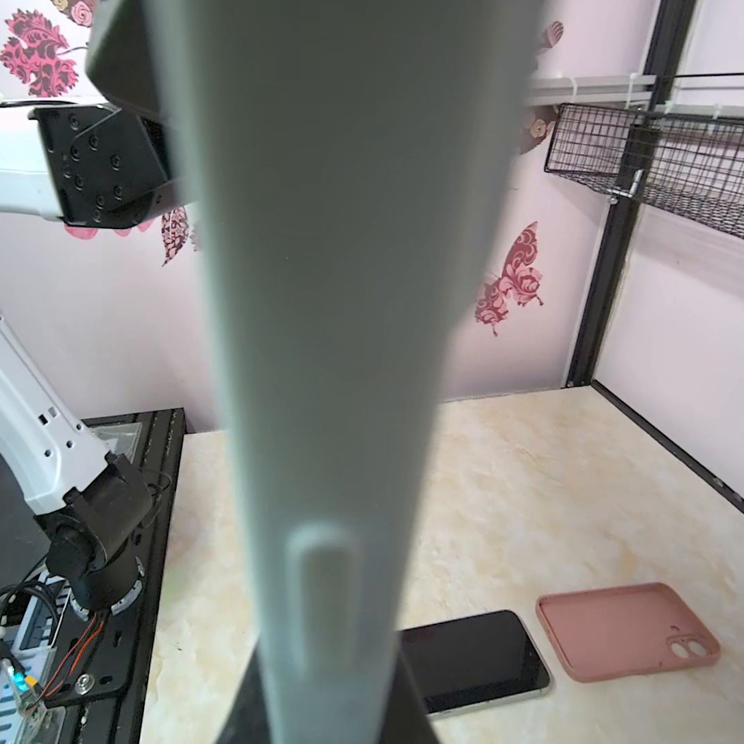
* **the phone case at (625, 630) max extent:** 154mm
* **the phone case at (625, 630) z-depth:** 451mm
